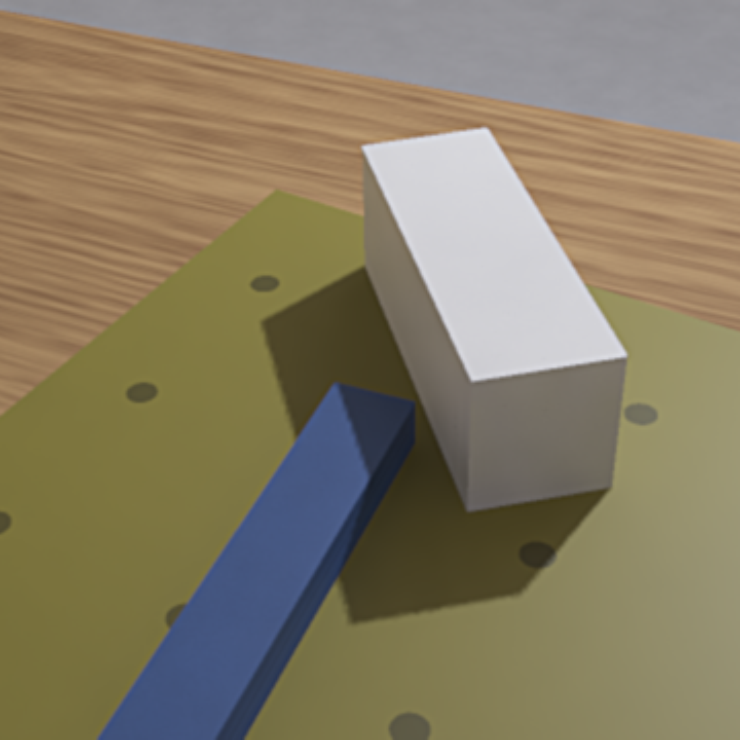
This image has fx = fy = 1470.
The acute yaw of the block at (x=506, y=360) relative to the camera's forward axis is 13 degrees.
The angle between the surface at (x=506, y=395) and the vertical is 0 degrees.
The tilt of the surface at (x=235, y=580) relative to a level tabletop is 0 degrees.
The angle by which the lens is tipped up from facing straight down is 52 degrees.
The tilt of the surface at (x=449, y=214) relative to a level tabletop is 0 degrees.
